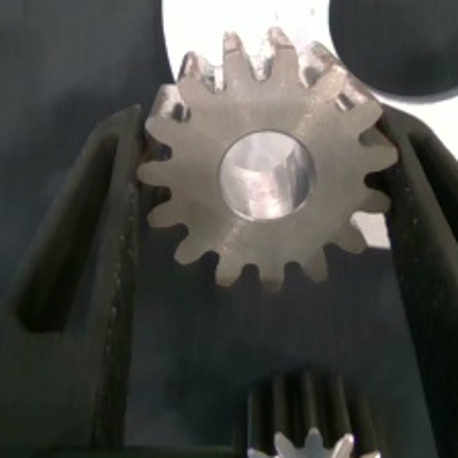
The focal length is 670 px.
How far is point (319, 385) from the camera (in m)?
0.215
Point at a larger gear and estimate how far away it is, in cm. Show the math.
Position in the image: (260, 125)
Edges: (253, 265), (284, 38)
Span in pixels = √((284 - 253)² + (265 - 38)²) = 229 px
Real span ≈ 3.8 cm
Distance from the camera = focal length × real span / span in pixels = 670 × 3.8 / 229 = 11.1 cm
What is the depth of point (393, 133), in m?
0.107
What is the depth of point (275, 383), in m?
0.215
